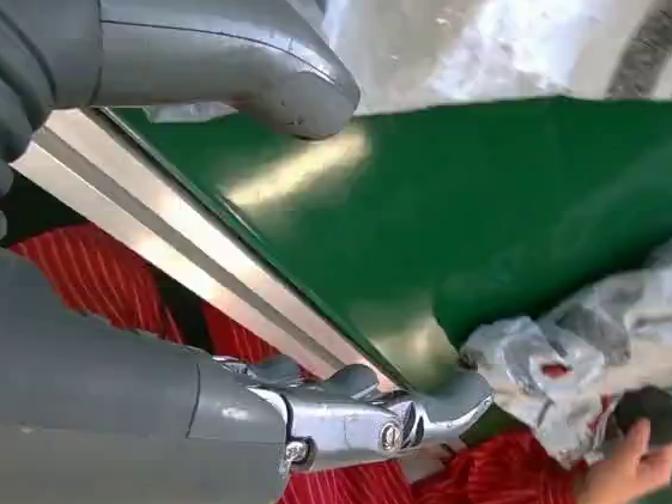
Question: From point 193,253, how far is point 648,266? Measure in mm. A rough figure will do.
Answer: 272 mm or so.

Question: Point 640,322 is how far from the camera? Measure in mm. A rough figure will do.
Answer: About 318 mm from the camera.

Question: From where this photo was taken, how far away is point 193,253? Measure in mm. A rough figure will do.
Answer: Somewhere near 294 mm.

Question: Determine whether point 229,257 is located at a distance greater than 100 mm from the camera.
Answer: Yes

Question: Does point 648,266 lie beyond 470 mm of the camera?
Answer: No

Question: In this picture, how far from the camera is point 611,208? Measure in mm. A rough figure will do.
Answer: Its depth is about 287 mm.

